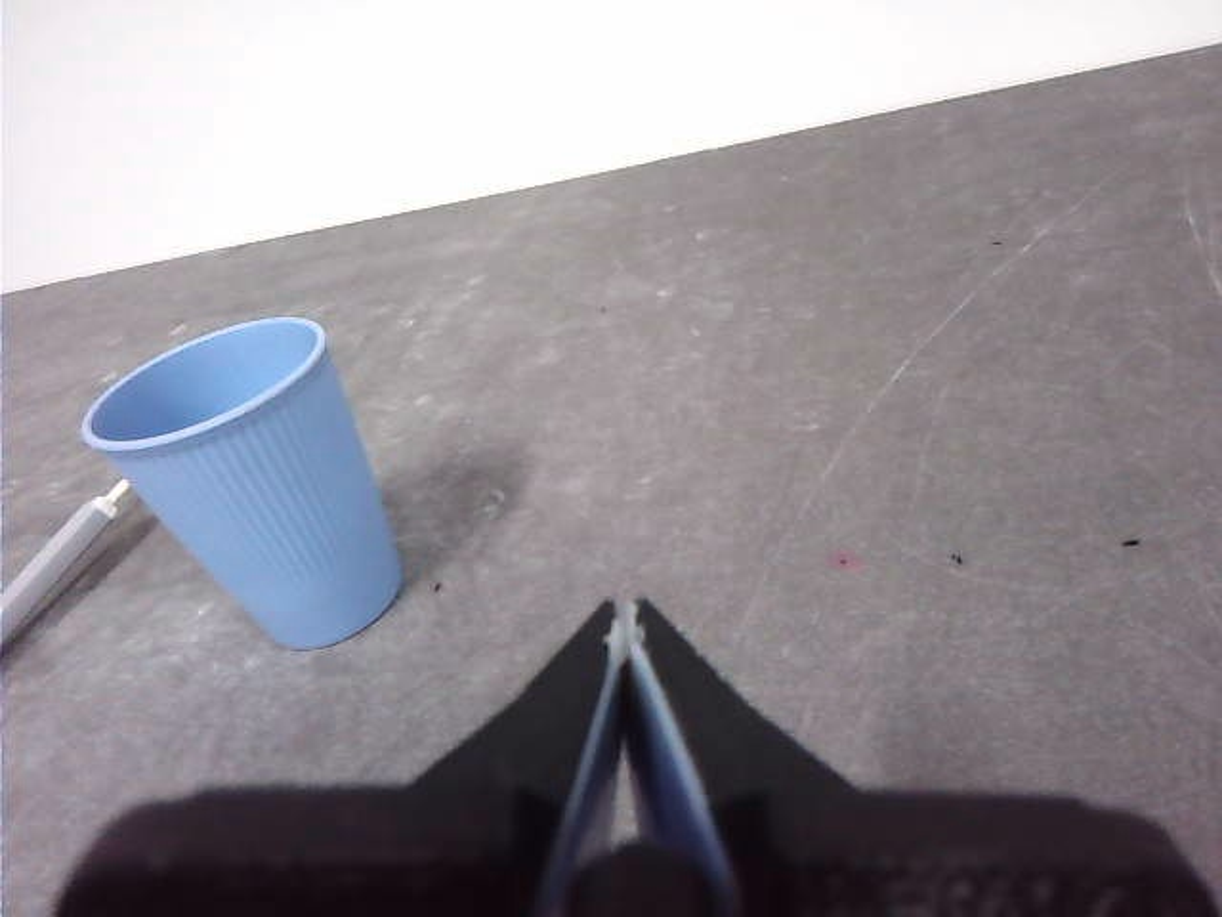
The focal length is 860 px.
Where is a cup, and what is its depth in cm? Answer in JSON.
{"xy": [231, 430], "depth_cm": 25.2}
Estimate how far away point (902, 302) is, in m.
0.43
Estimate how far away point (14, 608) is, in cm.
38.5
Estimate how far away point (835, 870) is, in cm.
5.3
